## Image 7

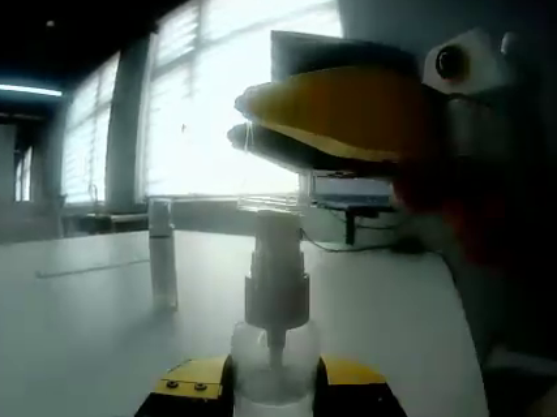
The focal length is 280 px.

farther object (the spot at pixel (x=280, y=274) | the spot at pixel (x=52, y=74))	The spot at pixel (x=52, y=74)
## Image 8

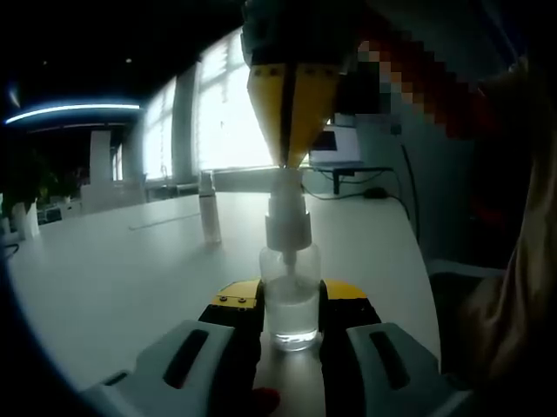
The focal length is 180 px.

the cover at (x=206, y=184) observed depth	0.3 m
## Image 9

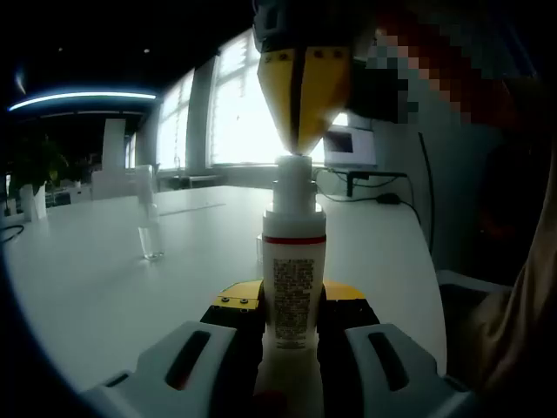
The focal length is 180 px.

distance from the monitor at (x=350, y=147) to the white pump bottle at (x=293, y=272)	1.0 m
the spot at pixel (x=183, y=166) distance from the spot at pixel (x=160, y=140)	1.3 m
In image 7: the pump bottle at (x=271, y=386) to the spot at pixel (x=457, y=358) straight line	0.2 m
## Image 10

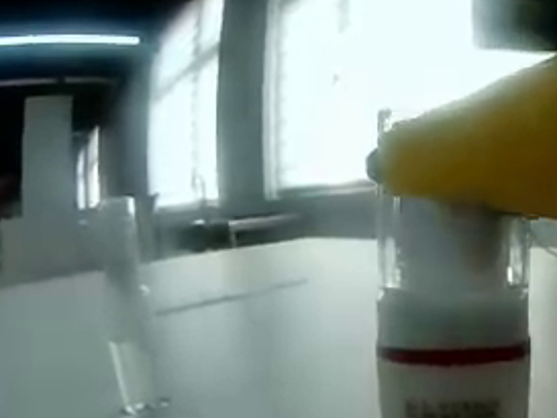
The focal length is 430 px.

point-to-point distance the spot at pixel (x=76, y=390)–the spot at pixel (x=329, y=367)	0.2 m
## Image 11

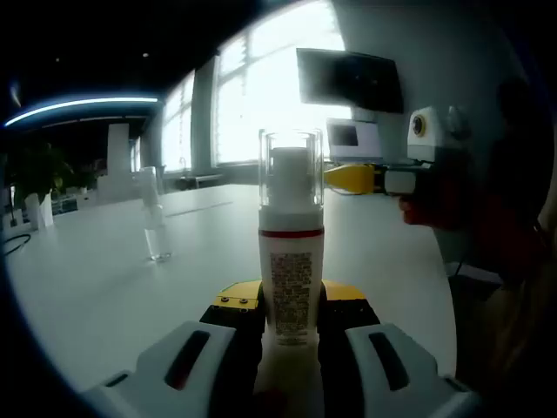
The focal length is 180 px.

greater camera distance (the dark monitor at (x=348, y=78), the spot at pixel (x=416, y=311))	The dark monitor at (x=348, y=78)
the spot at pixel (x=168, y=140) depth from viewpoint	3.1 m
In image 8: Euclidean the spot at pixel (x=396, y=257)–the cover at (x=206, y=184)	0.3 m
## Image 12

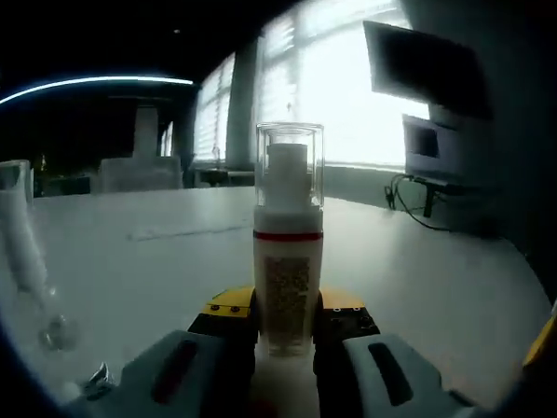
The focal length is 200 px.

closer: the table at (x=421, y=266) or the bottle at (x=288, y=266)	The bottle
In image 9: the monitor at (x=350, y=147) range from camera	0.9 m
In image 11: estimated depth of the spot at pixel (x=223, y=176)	1.9 m
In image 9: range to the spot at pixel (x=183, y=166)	2.5 m
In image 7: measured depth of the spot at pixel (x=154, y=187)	2.1 m
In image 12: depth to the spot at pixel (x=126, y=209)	0.4 m
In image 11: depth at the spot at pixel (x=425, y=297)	0.1 m
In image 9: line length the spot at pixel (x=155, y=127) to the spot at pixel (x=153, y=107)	0.7 m
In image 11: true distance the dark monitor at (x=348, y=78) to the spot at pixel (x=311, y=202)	1.0 m
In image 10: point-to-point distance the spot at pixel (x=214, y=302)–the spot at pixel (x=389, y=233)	0.5 m
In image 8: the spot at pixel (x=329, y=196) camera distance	0.7 m
